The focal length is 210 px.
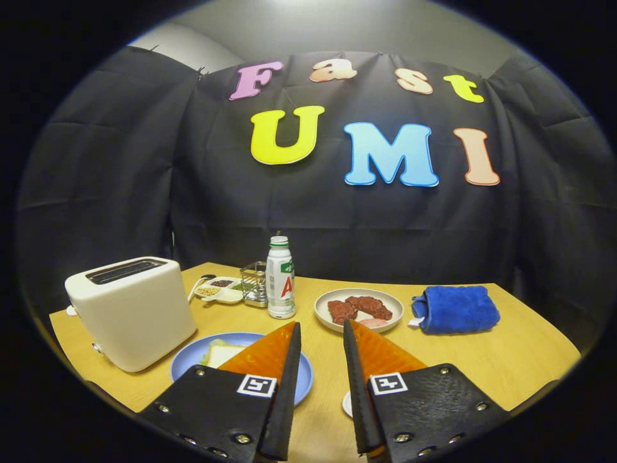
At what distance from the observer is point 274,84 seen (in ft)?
2.395

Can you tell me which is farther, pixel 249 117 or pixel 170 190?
pixel 170 190

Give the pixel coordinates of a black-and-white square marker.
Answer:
[257, 386]

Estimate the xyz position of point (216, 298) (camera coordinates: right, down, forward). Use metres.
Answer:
(-0.232, 0.189, 0.455)

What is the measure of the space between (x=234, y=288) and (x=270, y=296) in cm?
19.7

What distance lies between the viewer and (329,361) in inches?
10.28

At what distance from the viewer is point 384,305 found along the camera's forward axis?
435 mm

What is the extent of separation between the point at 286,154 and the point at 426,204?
0.549 m

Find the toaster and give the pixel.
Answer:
(132, 312)

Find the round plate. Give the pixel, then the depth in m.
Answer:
(359, 310), 0.430 m

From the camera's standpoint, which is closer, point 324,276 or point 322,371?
point 322,371

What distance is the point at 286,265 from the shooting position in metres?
0.403

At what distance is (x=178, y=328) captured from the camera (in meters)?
0.257

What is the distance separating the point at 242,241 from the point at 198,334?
0.509 metres

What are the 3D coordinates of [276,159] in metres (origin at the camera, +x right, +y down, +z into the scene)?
(-0.124, -0.314, 0.737)

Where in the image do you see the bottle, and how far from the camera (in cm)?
(280,280), 39.8 cm

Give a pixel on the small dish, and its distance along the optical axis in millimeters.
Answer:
[220, 290], 503 millimeters

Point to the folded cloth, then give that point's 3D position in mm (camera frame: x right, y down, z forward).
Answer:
(456, 310), at (283, 175, 294)

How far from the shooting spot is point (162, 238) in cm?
82.4

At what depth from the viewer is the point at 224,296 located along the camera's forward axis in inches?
18.75

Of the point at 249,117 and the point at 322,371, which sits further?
the point at 249,117

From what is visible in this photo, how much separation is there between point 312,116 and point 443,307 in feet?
2.750

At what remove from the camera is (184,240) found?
0.857 metres
